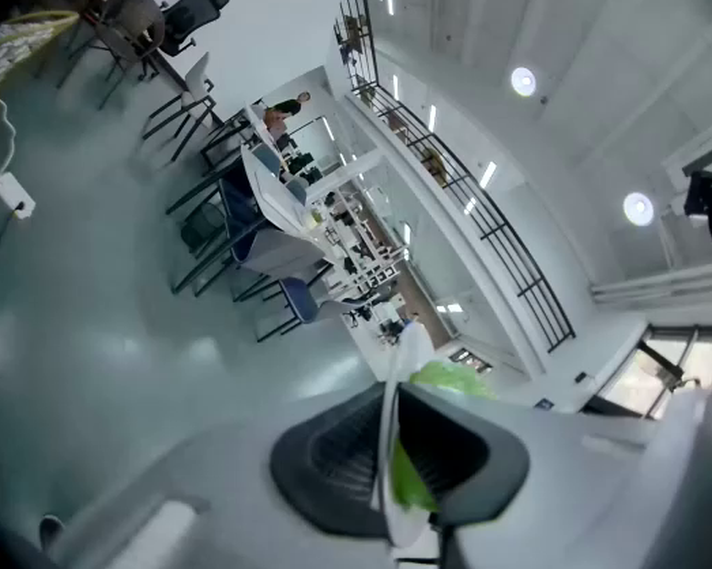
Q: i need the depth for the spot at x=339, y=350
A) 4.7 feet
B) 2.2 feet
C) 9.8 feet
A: C)
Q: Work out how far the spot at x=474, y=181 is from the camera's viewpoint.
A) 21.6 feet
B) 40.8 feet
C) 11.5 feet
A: C)
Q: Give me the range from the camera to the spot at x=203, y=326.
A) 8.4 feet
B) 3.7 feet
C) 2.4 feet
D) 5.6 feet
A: B)
